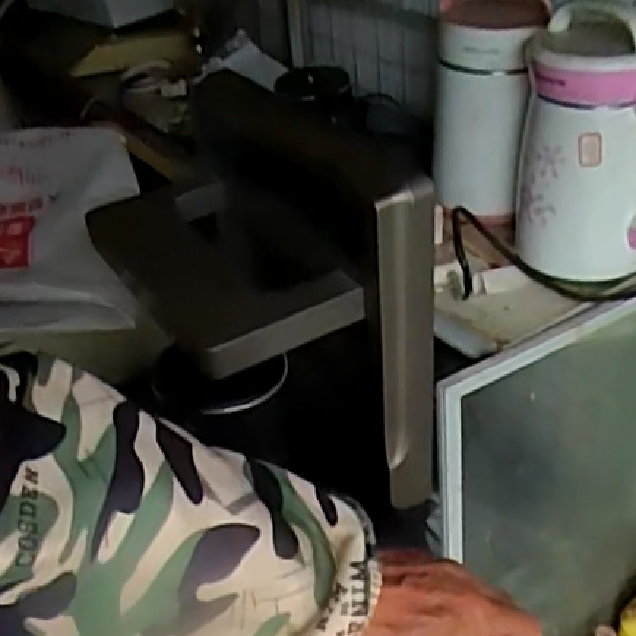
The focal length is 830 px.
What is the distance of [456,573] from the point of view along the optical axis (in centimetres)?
47.7

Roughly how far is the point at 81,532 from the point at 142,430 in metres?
0.061

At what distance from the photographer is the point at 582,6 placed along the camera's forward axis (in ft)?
2.946

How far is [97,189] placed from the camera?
1.025 metres

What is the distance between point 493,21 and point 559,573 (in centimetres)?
77.1

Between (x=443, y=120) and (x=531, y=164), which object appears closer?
(x=531, y=164)

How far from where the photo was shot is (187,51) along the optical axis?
1431 millimetres

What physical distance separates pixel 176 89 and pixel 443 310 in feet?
2.281

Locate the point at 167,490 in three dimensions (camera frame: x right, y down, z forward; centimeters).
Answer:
(-7.0, 8.1, 38.8)

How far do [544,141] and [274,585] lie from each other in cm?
64.8

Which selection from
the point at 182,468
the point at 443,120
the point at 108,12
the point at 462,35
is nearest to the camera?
the point at 182,468

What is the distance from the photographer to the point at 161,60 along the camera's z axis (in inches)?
58.18

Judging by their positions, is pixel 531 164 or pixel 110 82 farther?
pixel 110 82

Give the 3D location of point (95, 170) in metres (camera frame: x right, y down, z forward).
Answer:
(-0.268, -0.178, 1.013)

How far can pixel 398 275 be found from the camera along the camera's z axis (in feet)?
2.051

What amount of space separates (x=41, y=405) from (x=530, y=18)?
75.7 cm

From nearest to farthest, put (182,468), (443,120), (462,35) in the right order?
(182,468)
(462,35)
(443,120)

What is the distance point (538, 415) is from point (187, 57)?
2.745 feet

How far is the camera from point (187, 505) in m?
0.389

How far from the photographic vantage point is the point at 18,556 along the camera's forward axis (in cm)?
33.8

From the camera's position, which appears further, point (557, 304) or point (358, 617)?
point (557, 304)

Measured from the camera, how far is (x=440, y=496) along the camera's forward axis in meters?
0.945

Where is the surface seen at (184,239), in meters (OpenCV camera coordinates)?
(-0.123, -0.073, 0.770)
